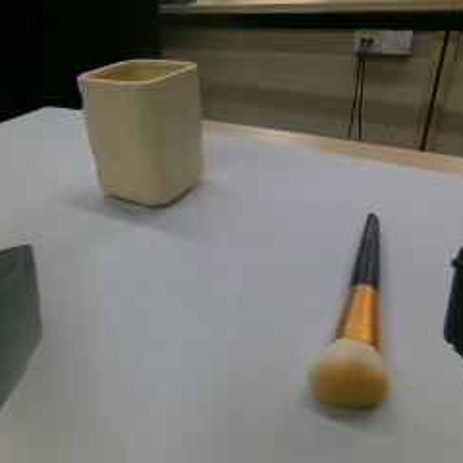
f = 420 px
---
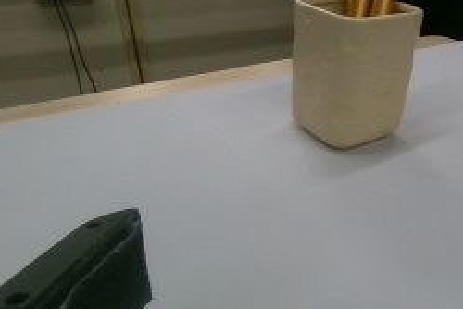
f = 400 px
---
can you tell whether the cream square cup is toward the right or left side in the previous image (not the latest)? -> Left.
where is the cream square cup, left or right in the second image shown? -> Right.
